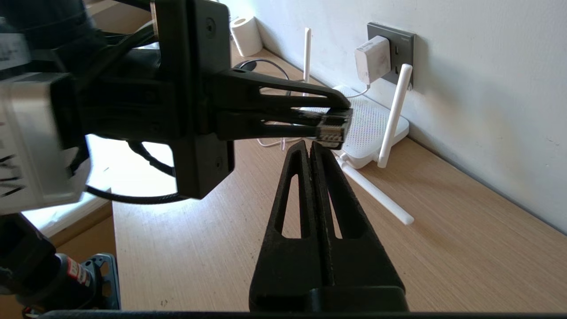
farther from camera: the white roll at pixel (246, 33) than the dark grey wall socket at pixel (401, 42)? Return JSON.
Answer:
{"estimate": true}
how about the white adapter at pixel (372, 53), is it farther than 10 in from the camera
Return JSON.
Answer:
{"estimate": true}
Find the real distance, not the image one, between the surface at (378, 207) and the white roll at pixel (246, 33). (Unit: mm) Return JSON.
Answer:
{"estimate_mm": 687}
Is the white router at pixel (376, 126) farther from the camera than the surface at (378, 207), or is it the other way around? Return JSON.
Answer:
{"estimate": "white router at pixel (376, 126)"}
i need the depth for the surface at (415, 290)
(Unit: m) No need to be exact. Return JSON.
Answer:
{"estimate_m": 0.34}
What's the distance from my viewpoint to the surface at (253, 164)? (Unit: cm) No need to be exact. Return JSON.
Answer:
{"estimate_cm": 57}
